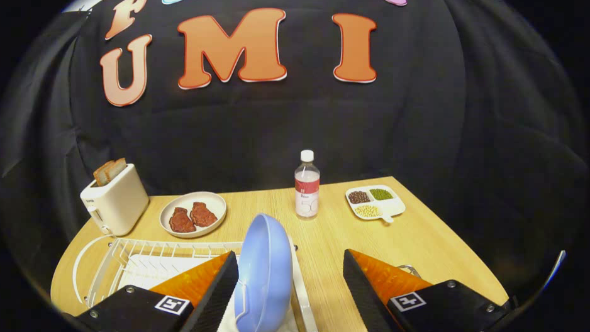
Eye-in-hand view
[request] Point (223, 218): less than 40 inches from camera?
[reply] yes
[request] I'm trying to tell which is farther from the camera, point (321, 68) or the pale wooden bench located at (333, 250).
[reply] point (321, 68)
[request] Is point (190, 80) farther from the camera than point (150, 234), or is it the other way around?
[reply] point (190, 80)
[request] Give me the direct distance from the pale wooden bench located at (333, 250) to point (150, 234). (Unit: inches)
[reply] 17.6 inches
[request] please estimate depth for point (230, 68)
(Unit: inches)
[reply] 20.7 inches
[request] Estimate the distance between the camera and point (127, 252). (Unit: inches)
[reply] 12.6 inches
